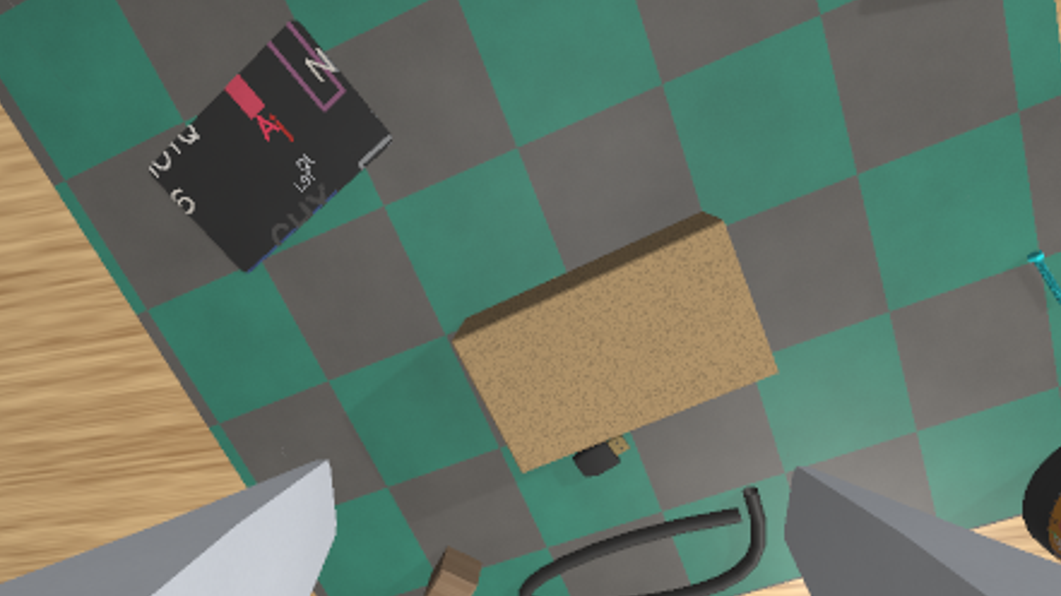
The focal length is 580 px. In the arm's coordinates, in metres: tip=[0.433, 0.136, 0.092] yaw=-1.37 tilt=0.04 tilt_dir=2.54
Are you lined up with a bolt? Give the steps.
Bolt: pixel (1047, 275)
Spot straight below the gripper: (562, 364)
Gap right in the image: about 0.189 m
Gap up in the image: about 0.029 m
Image right, in the arm's axes = (cos(yaw), sin(yaw)) = (cos(-1.37), sin(-1.37)) = (0.199, -0.980)
Image up, in the arm's axes = (-sin(yaw), cos(yaw)) = (0.980, 0.199)
Move = gap right * image right + gap up * image up = 0.189 * (0.199, -0.980) + 0.029 * (0.980, 0.199) = (0.066, -0.179) m
Target = tip + move = (0.433, 0.136) + (0.066, -0.179) = (0.499, -0.043) m
Length of the move = sqrt(0.066^2 + (-0.179)^2) = 0.191 m
Lined up (within 0.02 m)? 0.191 >= 0.02, so no
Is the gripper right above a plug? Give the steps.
Plug: pixel (600, 457)
Spot straight below the gripper: (562, 364)
Gap right in the image: about 0.018 m
Gap up in the image: about -0.054 m
Image right, in the arm's axes = (cos(yaw), sin(yaw)) = (cos(-1.37), sin(-1.37)) = (0.199, -0.980)
Image up, in the arm's axes = (-sin(yaw), cos(yaw)) = (0.980, 0.199)
Move = gap right * image right + gap up * image up = 0.018 * (0.199, -0.980) + (-0.054) * (0.980, 0.199) = (-0.049, -0.028) m
Target = tip + move = (0.433, 0.136) + (-0.049, -0.028) = (0.384, 0.108) m
Length of the move = sqrt((-0.049)^2 + (-0.028)^2) = 0.056 m
Lined up (within 0.02 m)? 0.056 >= 0.02, so no
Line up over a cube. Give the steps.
Cube: pixel (453, 580)
Spot straight below the gripper: (562, 364)
Gap right in the image: about -0.047 m
Gap up in the image: about -0.112 m
Image right, in the arm's axes = (cos(yaw), sin(yaw)) = (cos(-1.37), sin(-1.37)) = (0.199, -0.980)
Image up, in the arm's axes = (-sin(yaw), cos(yaw)) = (0.980, 0.199)
Move = gap right * image right + gap up * image up = -0.047 * (0.199, -0.980) + (-0.112) * (0.980, 0.199) = (-0.119, 0.024) m
Target = tip + move = (0.433, 0.136) + (-0.119, 0.024) = (0.314, 0.160) m
Length of the move = sqrt((-0.119)^2 + 0.024^2) = 0.121 m
Lined up already (within 0.02 m)? 0.121 >= 0.02, so no
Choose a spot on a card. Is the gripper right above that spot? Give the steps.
Card: pixel (270, 147)
Spot straight below the gripper: (562, 364)
Gap right in the image: about -0.114 m
Gap up in the image: about 0.075 m
Image right, in the arm's axes = (cos(yaw), sin(yaw)) = (cos(-1.37), sin(-1.37)) = (0.199, -0.980)
Image up, in the arm's axes = (-sin(yaw), cos(yaw)) = (0.980, 0.199)
Move = gap right * image right + gap up * image up = -0.114 * (0.199, -0.980) + 0.075 * (0.980, 0.199) = (0.051, 0.127) m
Target = tip + move = (0.433, 0.136) + (0.051, 0.127) = (0.484, 0.263) m
Length of the move = sqrt(0.051^2 + 0.127^2) = 0.137 m
Lined up (within 0.02 m)? 0.137 >= 0.02, so no
